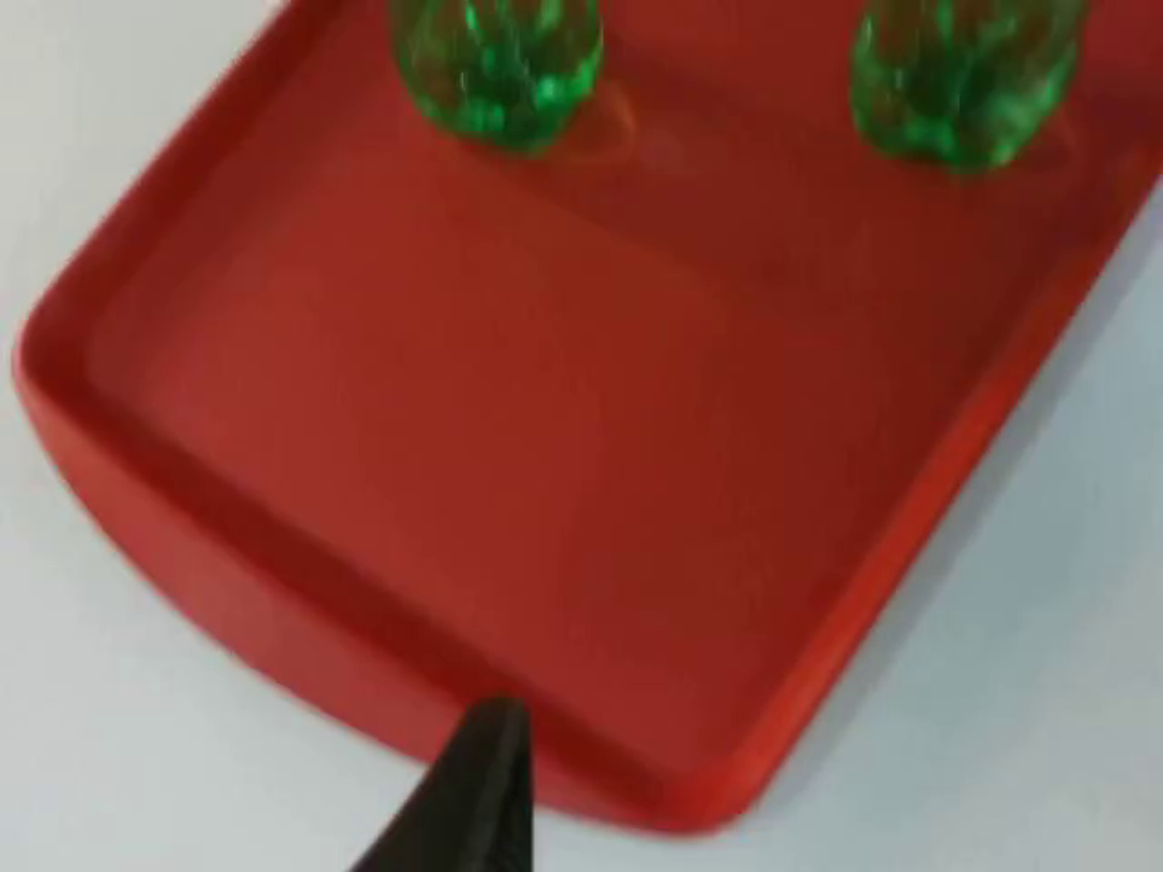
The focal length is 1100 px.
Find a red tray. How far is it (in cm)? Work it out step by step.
Location: (595, 431)
Edge pixels: (258, 43), (953, 494)
Size in the image = sqrt((953 - 258)**2 + (494 - 43)**2) = 829 px
True size ~ 25.2 cm
Distance from the camera = focal length * true size / size in the image = 1100 * 25.2 / 829 = 33.4 cm
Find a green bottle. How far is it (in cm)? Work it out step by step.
Location: (498, 71)
Edge pixels: (404, 77), (596, 77)
Size in the image = 596 - 404 = 192 px
True size ~ 5.8 cm
Distance from the camera = focal length * true size / size in the image = 1100 * 5.8 / 192 = 33.2 cm
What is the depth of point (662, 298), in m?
0.33
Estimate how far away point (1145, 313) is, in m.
0.32
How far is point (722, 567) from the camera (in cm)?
30.6
